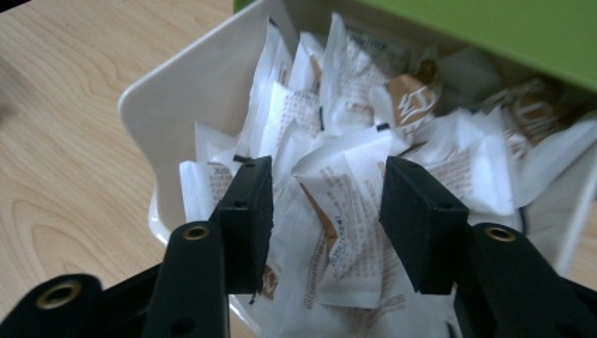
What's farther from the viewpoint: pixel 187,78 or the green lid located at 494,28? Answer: Pixel 187,78.
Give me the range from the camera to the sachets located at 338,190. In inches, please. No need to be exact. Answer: 5 inches.
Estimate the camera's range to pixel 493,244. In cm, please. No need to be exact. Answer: 6 centimetres.
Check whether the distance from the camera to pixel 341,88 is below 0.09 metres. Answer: No.
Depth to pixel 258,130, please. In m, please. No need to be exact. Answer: 0.13 metres.
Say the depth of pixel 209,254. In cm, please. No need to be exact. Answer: 6 centimetres.
